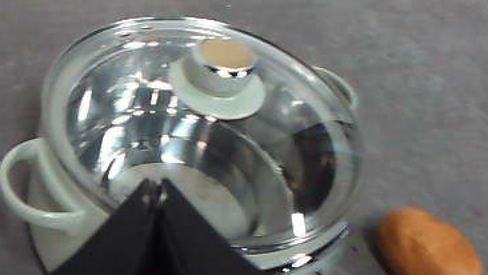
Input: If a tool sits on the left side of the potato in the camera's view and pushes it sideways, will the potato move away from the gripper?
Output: Yes
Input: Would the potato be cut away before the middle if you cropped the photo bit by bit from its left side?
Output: No
